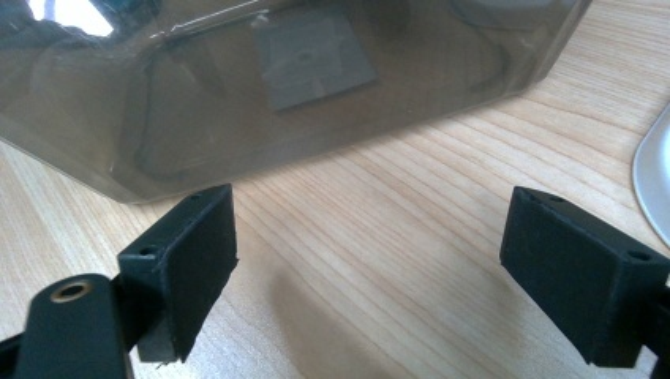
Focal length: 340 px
The point at (631, 41) lies at roughly 14.8cm from the camera.
Of the point at (169, 343) and the point at (378, 206), the one in front from the camera's view is the point at (169, 343).
Of the two, the point at (375, 117) and the point at (160, 236), the one nearest the camera is the point at (160, 236).
The real-world distance between the point at (169, 343) and the point at (375, 117) is approximately 9.7cm.
